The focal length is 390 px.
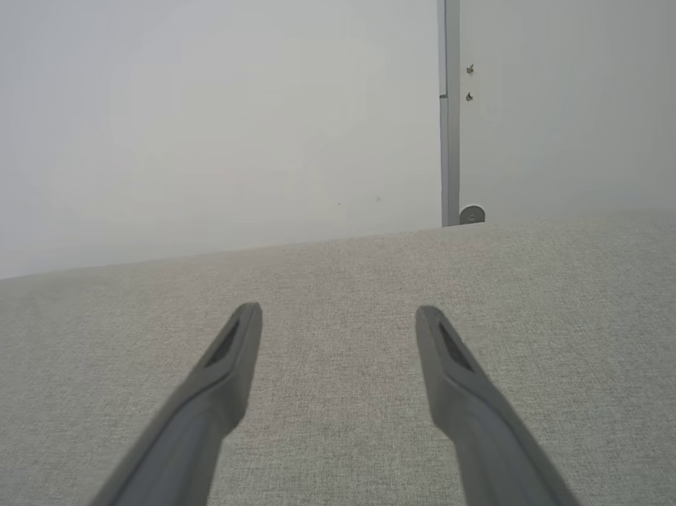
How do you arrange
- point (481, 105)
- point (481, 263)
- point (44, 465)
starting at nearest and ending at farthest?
point (44, 465), point (481, 263), point (481, 105)

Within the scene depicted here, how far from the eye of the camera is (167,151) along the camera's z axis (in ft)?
1.922

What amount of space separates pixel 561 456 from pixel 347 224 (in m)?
0.479

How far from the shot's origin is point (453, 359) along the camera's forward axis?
0.088 meters

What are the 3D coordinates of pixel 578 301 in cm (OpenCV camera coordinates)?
(17.4, 3.6, 28.6)

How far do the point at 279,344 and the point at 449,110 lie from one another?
1.428 ft

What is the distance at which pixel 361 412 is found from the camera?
0.229 m

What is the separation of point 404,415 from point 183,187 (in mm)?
518

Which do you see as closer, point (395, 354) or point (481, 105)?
point (395, 354)

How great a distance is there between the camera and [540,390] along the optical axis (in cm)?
22.6

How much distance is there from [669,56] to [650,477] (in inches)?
23.15

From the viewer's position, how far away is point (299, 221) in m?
0.639

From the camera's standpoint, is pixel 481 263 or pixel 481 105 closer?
pixel 481 263

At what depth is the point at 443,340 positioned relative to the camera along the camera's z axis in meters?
0.091

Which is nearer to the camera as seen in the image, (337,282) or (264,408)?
(264,408)

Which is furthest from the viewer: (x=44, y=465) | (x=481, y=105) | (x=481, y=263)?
(x=481, y=105)

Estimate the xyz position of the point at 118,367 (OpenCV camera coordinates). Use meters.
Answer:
(-0.166, 0.087, 0.294)

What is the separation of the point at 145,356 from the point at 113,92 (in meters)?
0.425

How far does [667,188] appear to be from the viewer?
609 millimetres

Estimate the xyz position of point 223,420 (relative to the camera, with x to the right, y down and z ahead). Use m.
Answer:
(-0.025, 0.036, 0.085)

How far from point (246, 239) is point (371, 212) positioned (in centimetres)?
21.1

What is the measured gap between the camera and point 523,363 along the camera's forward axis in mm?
244

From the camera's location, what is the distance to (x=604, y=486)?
18.0 centimetres
